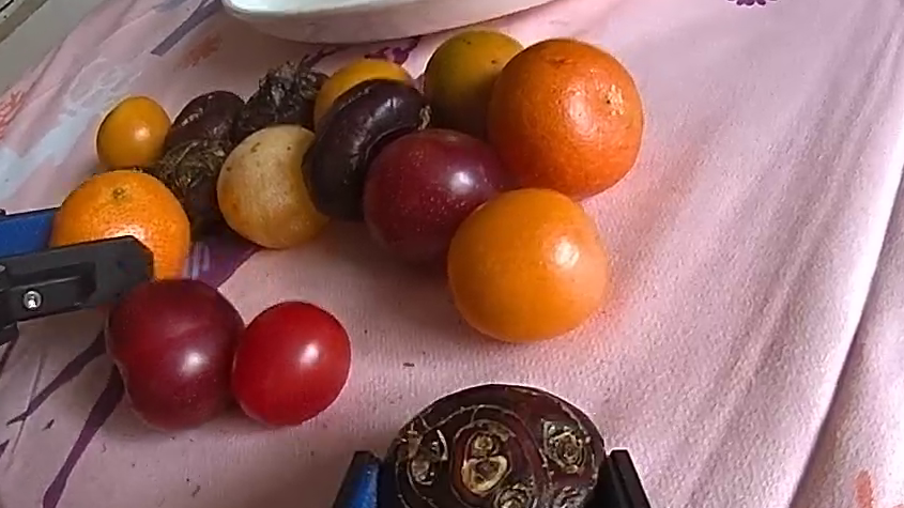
I'm trying to figure out if the yellow fruit seen at [463, 68] or the orange seen at [529, 266] is closer to the camera. Which? Answer in a sentence. -> Pretty sure it's the orange.
Tell me how wide the orange seen at [529, 266] is. Answer in a sentence. -> My estimate is 3.6 cm.
How far away does the red tomato seen at [296, 353] sit from the point where this was shot? Answer in a sentence. -> It's 15.3 cm away.
